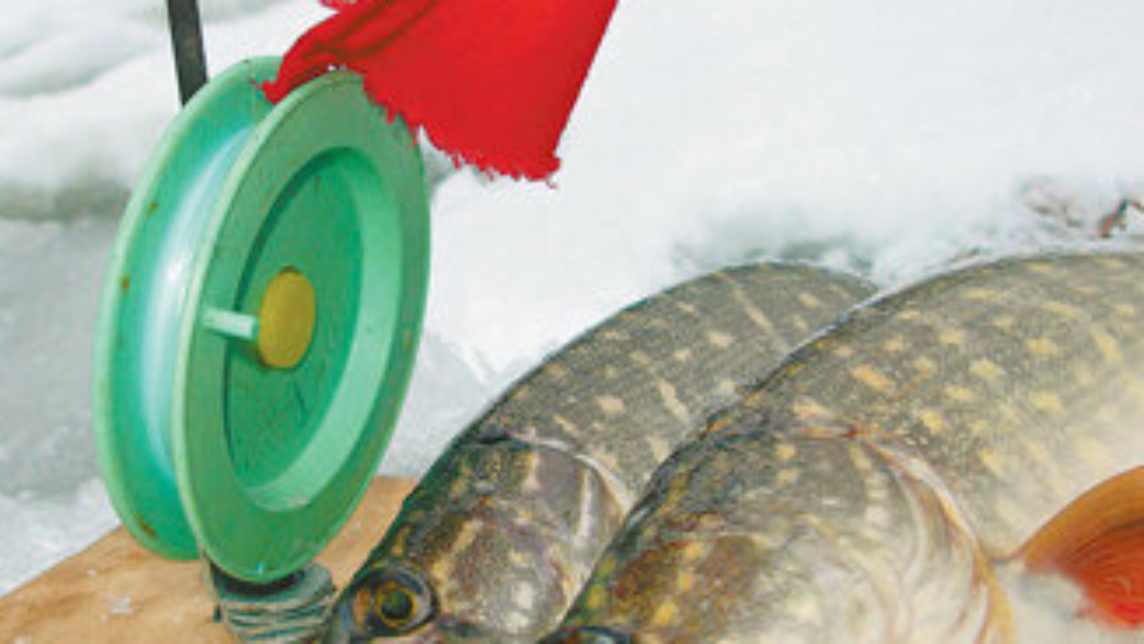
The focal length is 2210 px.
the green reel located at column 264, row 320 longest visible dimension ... 3.4 inches.
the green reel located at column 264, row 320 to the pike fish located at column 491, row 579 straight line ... 2.4 inches.
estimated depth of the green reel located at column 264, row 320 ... 15.3 inches.
